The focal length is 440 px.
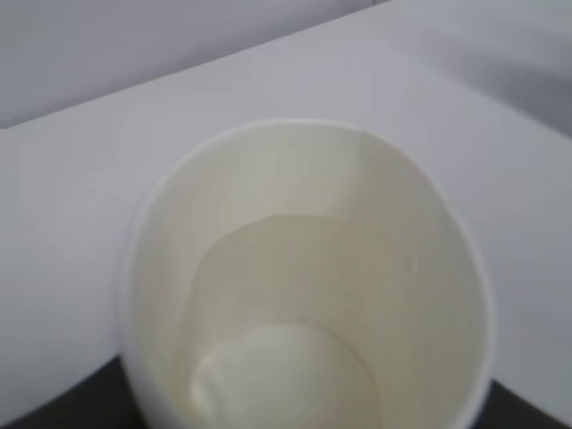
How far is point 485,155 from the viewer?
0.25m

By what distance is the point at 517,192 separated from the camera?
0.746 ft

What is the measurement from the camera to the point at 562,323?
0.17 m

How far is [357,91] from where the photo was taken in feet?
1.00

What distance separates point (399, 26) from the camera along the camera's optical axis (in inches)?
15.12

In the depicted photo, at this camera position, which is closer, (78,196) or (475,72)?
(78,196)

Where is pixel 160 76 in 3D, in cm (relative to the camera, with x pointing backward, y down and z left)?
(-33.0, -9.2, 9.4)

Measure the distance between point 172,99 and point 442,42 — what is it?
0.726 ft

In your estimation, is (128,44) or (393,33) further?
(393,33)

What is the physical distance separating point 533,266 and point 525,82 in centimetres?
17.4

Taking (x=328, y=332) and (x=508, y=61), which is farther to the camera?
(x=508, y=61)

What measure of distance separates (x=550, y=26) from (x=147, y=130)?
1.151 ft

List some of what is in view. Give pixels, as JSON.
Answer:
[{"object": "cup", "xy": [304, 268]}]

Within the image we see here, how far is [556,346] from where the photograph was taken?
0.17 meters

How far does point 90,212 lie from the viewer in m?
0.22

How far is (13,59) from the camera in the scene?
0.860ft

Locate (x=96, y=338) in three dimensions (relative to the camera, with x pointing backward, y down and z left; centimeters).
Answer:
(-16.9, 5.3, 7.2)

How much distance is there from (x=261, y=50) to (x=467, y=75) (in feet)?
0.52
